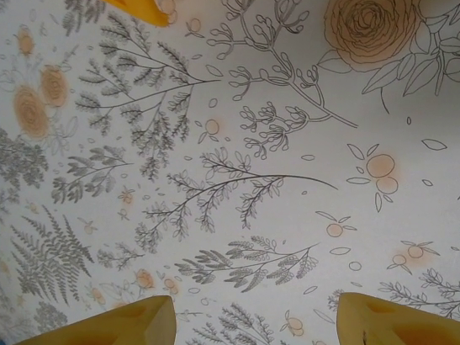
how far is the orange-yellow bin at (129, 0) off the gripper centerline, left or right, in centimeters?
Left by 5.5 centimetres
how far away is the orange-yellow bin at (129, 0) from the camera in this shot
[centimeters]
14.5 centimetres
